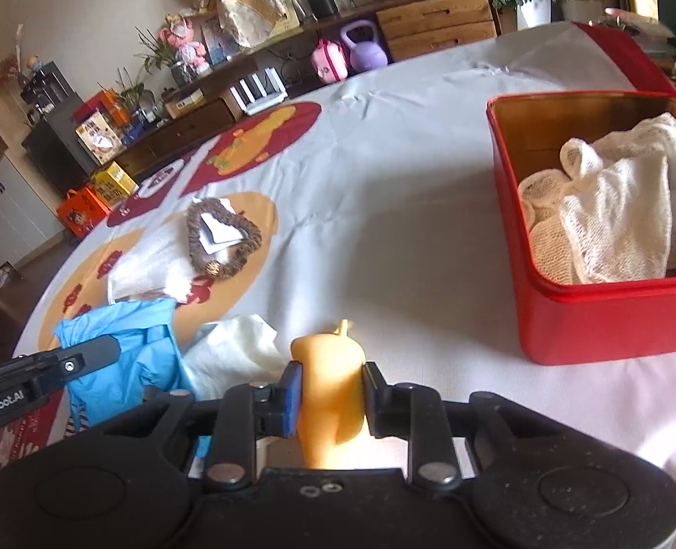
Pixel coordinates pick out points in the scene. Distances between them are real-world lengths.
(1) Measure how far pixel (x=177, y=187) and pixel (x=243, y=227) are from each other.
Solution: Roughly 0.281m
(2) please estimate depth for pixel (x=260, y=271)
Solution: Roughly 0.295m
(3) From where the camera stands, is pixel (x=459, y=234) or pixel (x=86, y=32) closer?
Solution: Pixel (x=459, y=234)
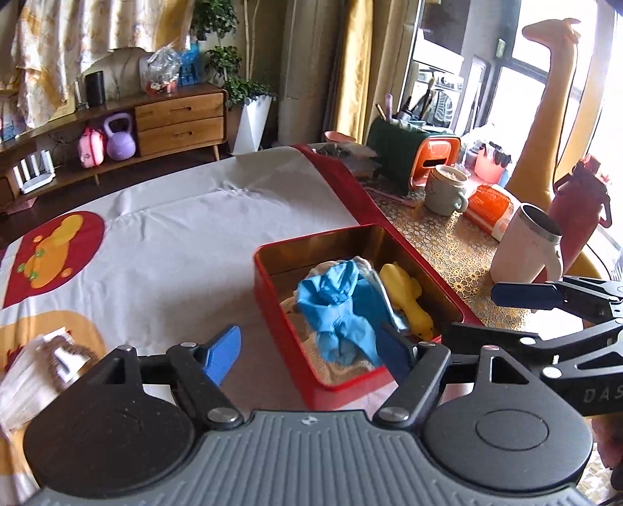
(4) Measure how far pixel (x=373, y=225) and pixel (x=373, y=298) are from each other.
Solution: Roughly 0.119m
(5) please estimate depth for pixel (x=344, y=339)
Solution: Roughly 0.274m
(6) From where the camera stands, is pixel (x=267, y=267) or pixel (x=373, y=298) closer?
Solution: Pixel (x=373, y=298)
